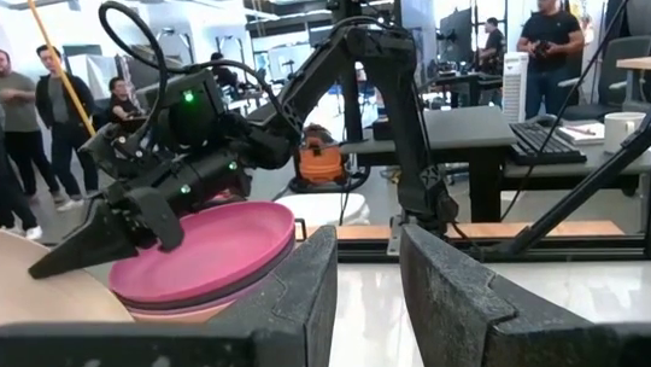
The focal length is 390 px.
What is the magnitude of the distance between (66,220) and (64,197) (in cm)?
58.2

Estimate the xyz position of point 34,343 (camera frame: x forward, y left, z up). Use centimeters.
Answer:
(3.6, 2.6, -1.4)

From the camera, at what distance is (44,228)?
3.396 m

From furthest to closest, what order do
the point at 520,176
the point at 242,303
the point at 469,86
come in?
the point at 469,86, the point at 520,176, the point at 242,303

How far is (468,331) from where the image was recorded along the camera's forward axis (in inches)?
2.61

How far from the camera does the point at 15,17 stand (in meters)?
4.114

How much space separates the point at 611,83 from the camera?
2607 mm

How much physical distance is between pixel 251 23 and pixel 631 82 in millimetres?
3772

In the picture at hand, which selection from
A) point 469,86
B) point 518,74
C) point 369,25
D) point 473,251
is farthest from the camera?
point 469,86

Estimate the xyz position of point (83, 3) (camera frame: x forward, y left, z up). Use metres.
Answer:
(4.456, 2.743, 2.048)

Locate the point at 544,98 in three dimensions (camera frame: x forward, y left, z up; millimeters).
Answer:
(3095, -1778, 690)

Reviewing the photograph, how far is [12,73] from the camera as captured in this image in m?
3.703

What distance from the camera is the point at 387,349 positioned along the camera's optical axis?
0.504 meters

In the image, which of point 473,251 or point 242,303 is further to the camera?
point 473,251

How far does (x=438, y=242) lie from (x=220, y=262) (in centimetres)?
37.0

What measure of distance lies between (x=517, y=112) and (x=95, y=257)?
9.279ft

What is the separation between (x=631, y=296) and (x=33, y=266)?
0.710 m

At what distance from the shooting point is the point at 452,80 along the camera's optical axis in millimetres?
3062

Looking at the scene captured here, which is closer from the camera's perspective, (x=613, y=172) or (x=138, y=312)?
(x=138, y=312)

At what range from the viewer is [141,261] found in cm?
42.5

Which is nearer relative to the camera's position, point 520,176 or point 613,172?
point 613,172

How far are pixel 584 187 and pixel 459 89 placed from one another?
2.676 m

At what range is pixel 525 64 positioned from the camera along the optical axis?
103.52 inches
